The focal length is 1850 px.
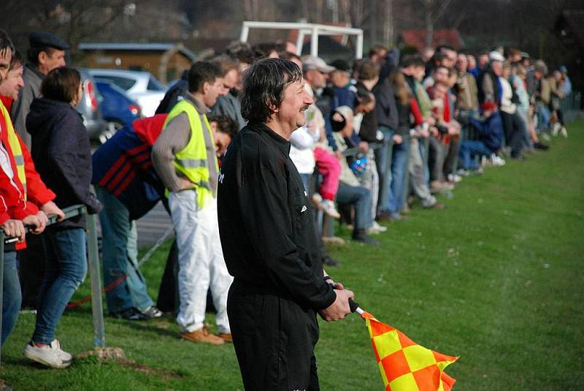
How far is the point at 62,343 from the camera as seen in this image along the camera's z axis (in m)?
13.3

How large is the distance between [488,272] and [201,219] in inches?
299

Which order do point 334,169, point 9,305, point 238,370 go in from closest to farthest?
point 9,305 < point 238,370 < point 334,169

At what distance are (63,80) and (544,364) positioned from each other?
4687 millimetres

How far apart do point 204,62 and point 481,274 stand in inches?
279

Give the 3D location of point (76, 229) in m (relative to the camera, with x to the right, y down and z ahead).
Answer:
(-1.42, 0.23, 12.20)

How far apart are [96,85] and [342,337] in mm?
38212

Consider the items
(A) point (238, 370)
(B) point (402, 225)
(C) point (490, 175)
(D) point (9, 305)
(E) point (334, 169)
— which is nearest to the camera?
(D) point (9, 305)

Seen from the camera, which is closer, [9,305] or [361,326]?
[9,305]

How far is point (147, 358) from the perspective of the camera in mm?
12859

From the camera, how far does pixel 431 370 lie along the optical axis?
26.7ft

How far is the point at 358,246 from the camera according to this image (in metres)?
22.2

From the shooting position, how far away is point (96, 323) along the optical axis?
12.7 meters

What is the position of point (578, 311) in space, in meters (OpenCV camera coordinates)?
(2.77, 1.12, 17.89)

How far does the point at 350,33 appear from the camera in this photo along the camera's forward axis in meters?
50.6

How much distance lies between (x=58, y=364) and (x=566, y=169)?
31711mm

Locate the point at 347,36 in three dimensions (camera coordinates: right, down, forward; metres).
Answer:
(2.05, -5.89, 68.87)

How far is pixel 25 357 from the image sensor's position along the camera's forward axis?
12.4 metres

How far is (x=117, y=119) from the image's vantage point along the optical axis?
2023 inches

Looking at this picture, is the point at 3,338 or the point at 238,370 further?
the point at 238,370

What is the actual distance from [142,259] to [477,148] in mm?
18785

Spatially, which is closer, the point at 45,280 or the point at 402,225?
the point at 45,280

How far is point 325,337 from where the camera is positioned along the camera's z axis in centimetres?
1510
